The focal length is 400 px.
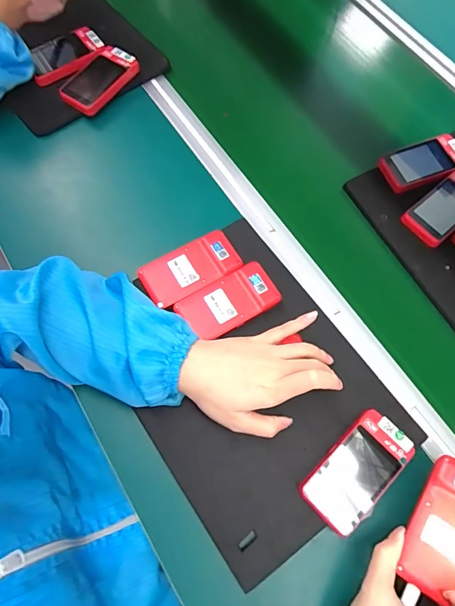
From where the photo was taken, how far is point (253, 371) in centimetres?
40.3

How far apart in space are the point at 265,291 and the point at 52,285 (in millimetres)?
239

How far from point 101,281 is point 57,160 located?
0.778ft

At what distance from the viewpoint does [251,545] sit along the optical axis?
0.400m

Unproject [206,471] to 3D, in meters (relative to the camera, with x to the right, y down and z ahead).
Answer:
(-0.022, 0.180, 0.425)

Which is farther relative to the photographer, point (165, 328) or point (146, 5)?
point (146, 5)

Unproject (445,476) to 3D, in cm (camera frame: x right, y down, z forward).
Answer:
(21.2, 16.9, 38.7)

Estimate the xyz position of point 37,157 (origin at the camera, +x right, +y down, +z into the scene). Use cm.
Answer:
(-27.6, -21.0, 57.6)

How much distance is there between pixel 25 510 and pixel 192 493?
17.3 centimetres

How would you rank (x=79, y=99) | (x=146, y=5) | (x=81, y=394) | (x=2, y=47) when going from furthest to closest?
(x=146, y=5) → (x=79, y=99) → (x=2, y=47) → (x=81, y=394)

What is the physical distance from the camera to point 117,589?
401 mm

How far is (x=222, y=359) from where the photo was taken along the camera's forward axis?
0.408 meters

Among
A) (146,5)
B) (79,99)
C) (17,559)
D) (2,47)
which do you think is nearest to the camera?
(17,559)

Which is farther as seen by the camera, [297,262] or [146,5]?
[146,5]

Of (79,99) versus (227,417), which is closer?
(227,417)

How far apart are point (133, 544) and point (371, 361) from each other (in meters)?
0.347

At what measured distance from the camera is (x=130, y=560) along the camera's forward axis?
0.424 meters

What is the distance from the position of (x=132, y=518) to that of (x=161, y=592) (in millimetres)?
82

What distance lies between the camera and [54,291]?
1.379ft

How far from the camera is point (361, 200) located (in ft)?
1.892

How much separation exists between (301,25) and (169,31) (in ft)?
1.870

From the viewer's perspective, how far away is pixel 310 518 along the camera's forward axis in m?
0.408

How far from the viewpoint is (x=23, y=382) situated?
15.31 inches
